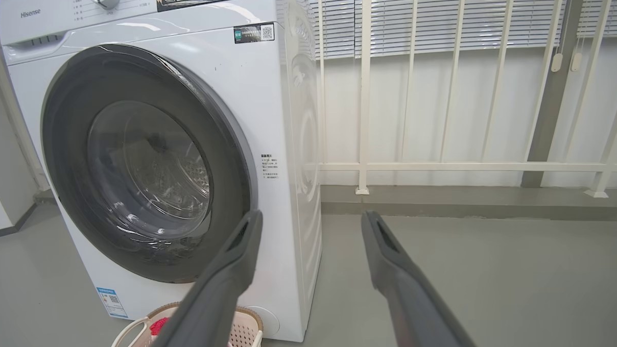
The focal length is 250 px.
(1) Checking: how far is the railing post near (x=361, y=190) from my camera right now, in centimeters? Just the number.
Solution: 143.5
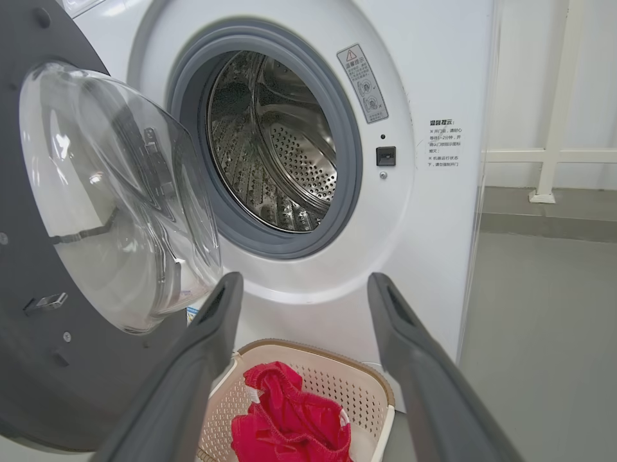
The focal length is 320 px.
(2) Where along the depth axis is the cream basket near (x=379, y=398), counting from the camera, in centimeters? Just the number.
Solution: 48.6
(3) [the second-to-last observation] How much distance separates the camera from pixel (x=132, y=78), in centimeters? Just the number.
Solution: 44.2
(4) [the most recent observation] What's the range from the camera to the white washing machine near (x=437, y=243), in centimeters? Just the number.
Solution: 38.4
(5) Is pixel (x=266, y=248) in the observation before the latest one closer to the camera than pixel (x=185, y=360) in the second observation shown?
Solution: No.
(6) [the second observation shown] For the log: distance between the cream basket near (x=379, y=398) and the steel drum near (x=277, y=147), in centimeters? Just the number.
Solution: 67.9
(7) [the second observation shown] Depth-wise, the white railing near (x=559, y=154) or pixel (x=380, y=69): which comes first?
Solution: pixel (x=380, y=69)
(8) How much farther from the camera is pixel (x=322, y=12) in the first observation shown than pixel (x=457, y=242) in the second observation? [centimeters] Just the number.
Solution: 94.6
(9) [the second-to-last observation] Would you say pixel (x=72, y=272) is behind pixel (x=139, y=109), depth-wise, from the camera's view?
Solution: Yes.
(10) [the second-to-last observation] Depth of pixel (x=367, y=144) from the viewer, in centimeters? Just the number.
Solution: 137.8
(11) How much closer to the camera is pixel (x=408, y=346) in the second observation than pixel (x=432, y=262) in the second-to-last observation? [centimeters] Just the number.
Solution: 87.0
